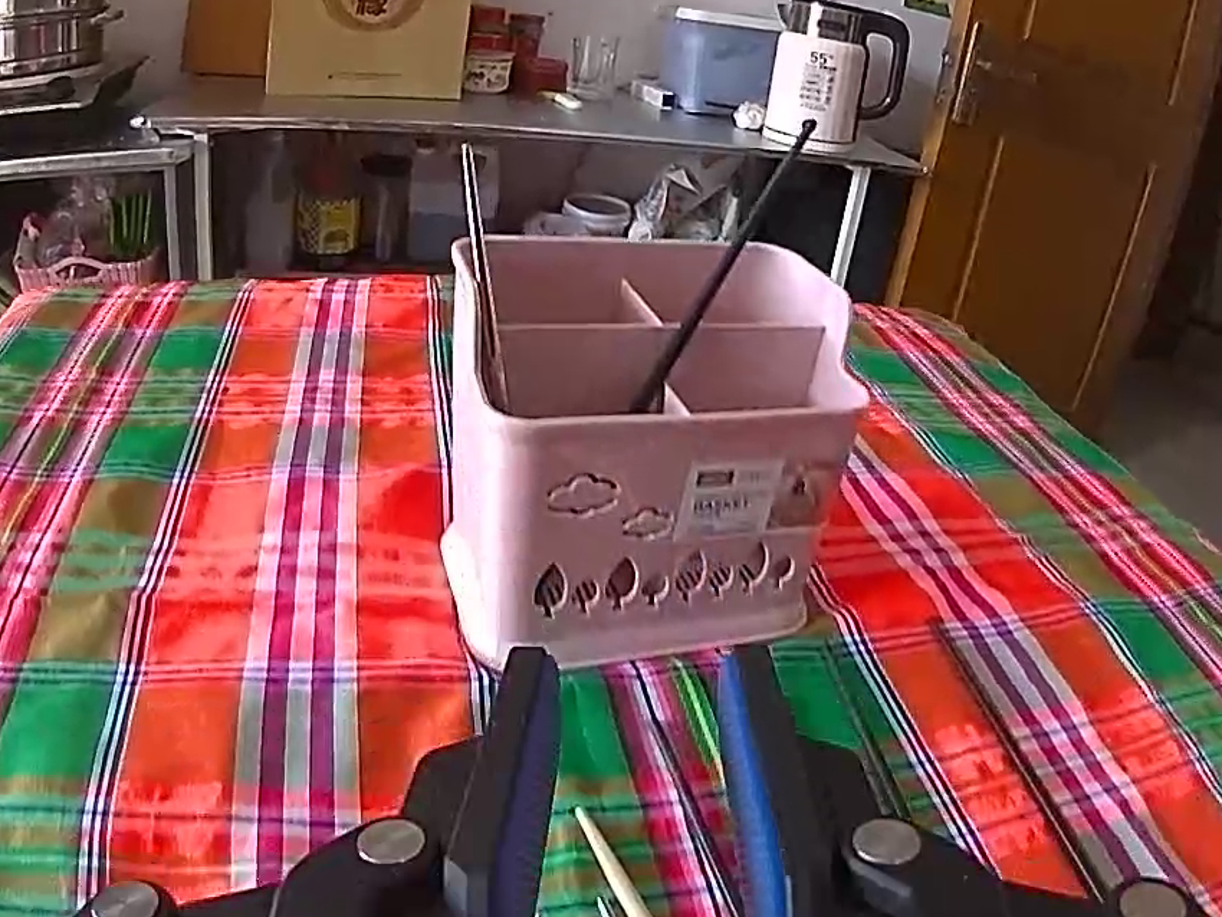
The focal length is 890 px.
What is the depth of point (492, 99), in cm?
135.0
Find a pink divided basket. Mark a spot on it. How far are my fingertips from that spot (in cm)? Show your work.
Where the fingertips would meet: pixel (644, 674), depth ≈ 13.1 cm
Pink divided basket: pixel (604, 538), depth ≈ 31.7 cm
Forward = object depth - fingertip depth = 31.7 - 13.1 = 18.6 cm
Right of the fingertips ≈ -1.5 cm
Down from the fingertips ≈ -0.1 cm
Total distance = √(forward² + right² + down²) = √(18.6² + (-1.5)² + (-0.1)²) = 18.7 cm
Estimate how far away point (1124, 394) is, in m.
2.67
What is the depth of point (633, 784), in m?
0.29
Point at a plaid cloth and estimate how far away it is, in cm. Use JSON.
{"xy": [134, 615], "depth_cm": 30.6}
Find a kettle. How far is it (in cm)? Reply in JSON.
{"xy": [820, 51], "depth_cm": 123.2}
